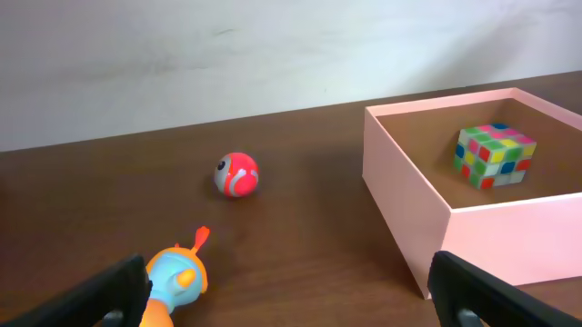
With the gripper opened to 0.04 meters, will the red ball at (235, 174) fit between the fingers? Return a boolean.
False
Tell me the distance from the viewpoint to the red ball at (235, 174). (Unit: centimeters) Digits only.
37.5
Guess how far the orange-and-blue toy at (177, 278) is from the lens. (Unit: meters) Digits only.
0.246
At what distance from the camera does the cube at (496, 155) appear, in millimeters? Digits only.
332
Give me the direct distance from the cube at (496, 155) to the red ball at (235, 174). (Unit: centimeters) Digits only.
30.6
